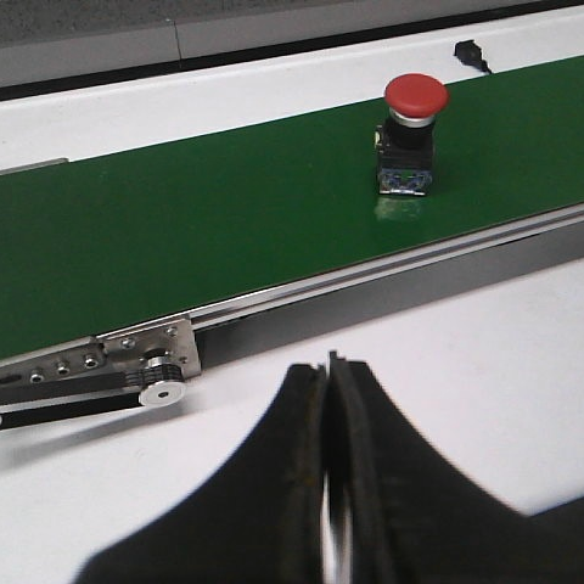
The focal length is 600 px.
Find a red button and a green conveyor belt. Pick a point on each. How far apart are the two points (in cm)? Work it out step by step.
Red button: at (414, 94), depth ≈ 35.9 cm
Green conveyor belt: at (73, 250), depth ≈ 37.2 cm
Offset in the image plane ≈ 22.9 cm
Depth offset = 37.2 − 35.9 = 1.3 cm
Distance = √(offset in the image plane² + depth offset²) = √(22.9² + 1.3²) = 22.9 cm
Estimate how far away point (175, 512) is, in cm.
6.7
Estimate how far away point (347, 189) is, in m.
0.41
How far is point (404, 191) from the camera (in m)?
0.40
